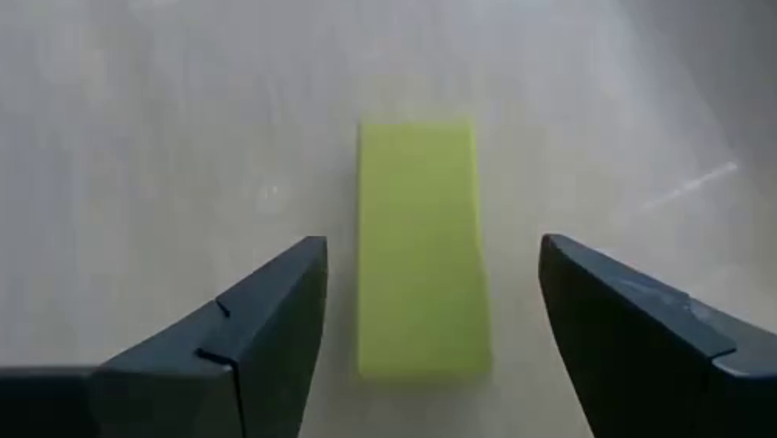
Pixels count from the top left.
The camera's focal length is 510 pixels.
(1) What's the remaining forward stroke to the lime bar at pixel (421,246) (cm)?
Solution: 1.4 cm
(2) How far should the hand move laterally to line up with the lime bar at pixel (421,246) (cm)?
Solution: Left by 0.5 cm
